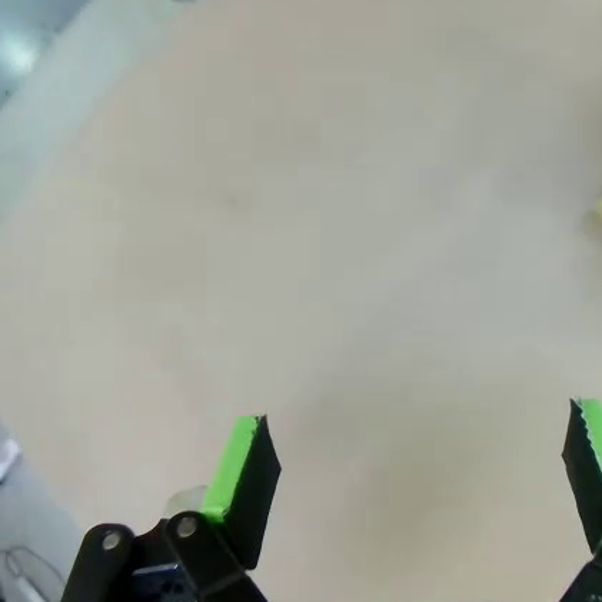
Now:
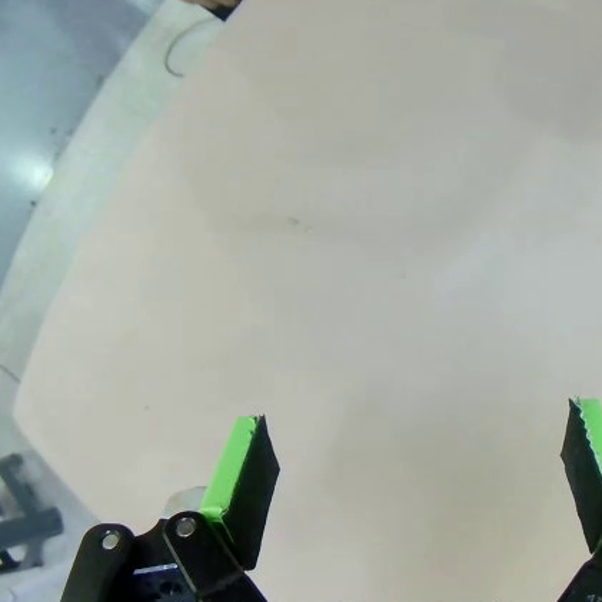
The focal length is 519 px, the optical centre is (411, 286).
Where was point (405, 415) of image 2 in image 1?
[297, 411]
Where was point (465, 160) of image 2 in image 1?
[405, 187]
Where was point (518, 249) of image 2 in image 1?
[433, 284]
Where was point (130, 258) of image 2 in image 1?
[77, 205]
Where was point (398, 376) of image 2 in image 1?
[298, 375]
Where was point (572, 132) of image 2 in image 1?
[515, 183]
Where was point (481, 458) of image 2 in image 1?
[358, 464]
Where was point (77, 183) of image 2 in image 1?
[53, 83]
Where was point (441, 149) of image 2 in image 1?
[385, 170]
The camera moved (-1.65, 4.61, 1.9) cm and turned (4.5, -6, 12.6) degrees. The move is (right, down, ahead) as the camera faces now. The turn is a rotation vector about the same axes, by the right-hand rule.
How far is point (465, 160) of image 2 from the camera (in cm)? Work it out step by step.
In image 1: (405, 187)
Lens distortion: small
With the camera's turn undone = (405, 187) rotated by (-4.5, 6, -12.6) degrees = (442, 226)
Disparity in y = 226 − 160 = 66 px
Pixels from centre = 226 − 286 = -60 px
Depth = (focal length × move down − pixels from centre × move ahead) ÷ disparity = (519 × 4.61 − (-60) × 1.9) ÷ 66 = (2392.59 − (-114)) ÷ 66 = 2506.59 ÷ 66 = 38.0 cm
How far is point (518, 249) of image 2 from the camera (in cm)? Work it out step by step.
In image 1: (433, 284)
Lens distortion: small
With the camera's turn undone = (433, 284) rotated by (-4.5, 6, -12.6) degrees = (491, 314)
Disparity in y = 314 − 249 = 65 px
Pixels from centre = 314 − 286 = 28 px
Depth = (focal length × move down − pixels from centre × move ahead) ÷ disparity = (519 × 4.61 − 28 × 1.9) ÷ 65 = (2392.59 − 53.2) ÷ 65 = 2339.39 ÷ 65 = 36.0 cm
